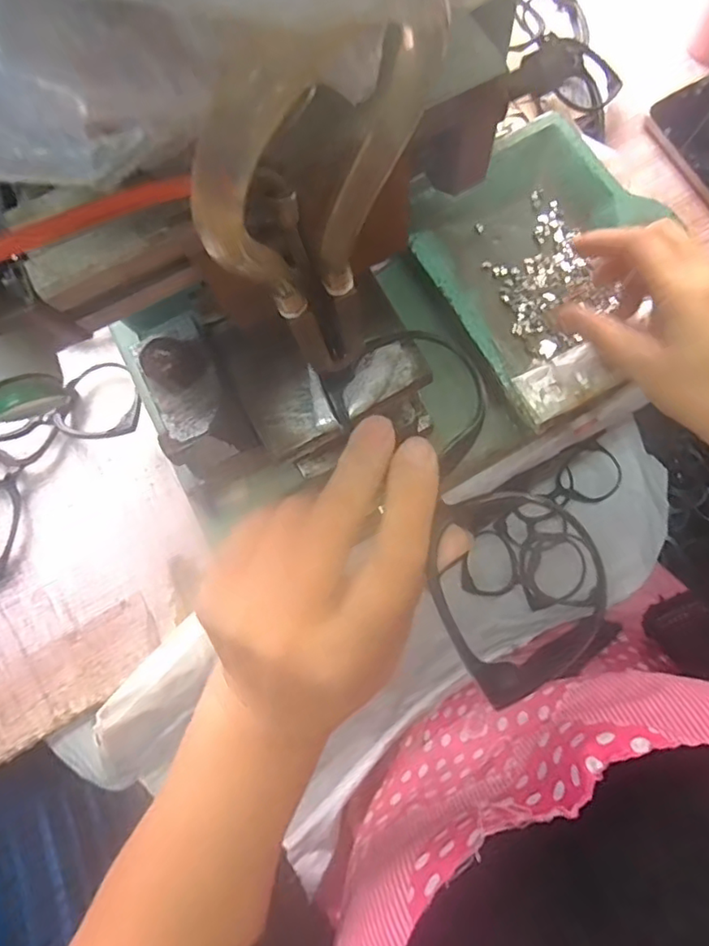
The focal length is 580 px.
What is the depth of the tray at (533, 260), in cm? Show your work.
Opposite edges: (426, 191), (573, 411)
True span ≈ 17.9 cm
Span in pixels = √((573 - 426)² + (411 - 191)²) = 265 px
Distance = focal length · true span / span in pixels = 580 · 17.9 / 265 = 39.2 cm
